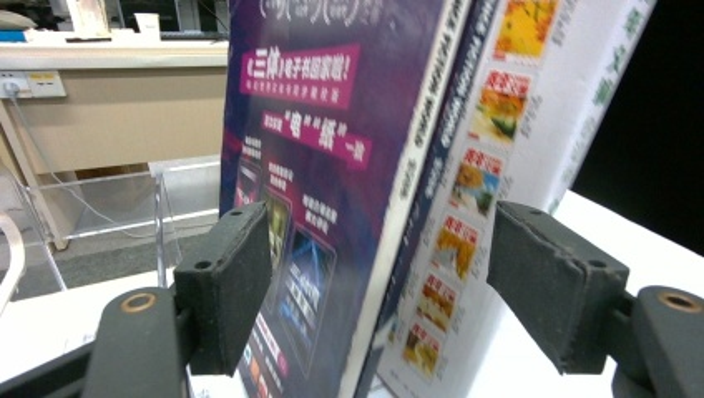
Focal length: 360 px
Is point (132, 128) in front of the upright books at (332, 208), as seen from the camera? Return a boolean. Answer: false
Give me the depth of point (65, 110). Answer: 46.9 in
Can you tell how much farther the camera is from point (215, 150) than from point (455, 181)? Answer: 50.1 in
How far into the scene is point (226, 160), counting from the camera? Answer: 10.4 in
